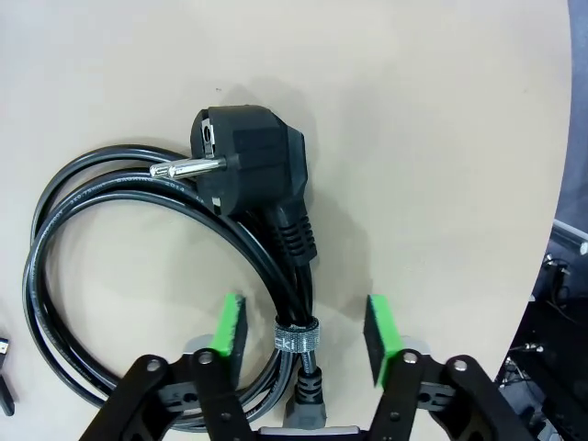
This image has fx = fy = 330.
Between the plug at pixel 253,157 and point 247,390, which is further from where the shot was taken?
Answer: Point 247,390.
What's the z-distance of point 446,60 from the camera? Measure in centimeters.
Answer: Approximately 12.5 centimeters.
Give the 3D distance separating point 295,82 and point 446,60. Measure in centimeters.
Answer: Approximately 7.0 centimeters.
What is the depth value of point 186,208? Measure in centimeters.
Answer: Approximately 13.4 centimeters.
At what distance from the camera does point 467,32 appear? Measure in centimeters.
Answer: Approximately 12.1 centimeters.
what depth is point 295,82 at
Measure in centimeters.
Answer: Approximately 12.6 centimeters.
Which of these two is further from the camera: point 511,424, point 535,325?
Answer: Point 535,325.
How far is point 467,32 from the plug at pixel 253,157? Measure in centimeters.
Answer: Approximately 11.8 centimeters.
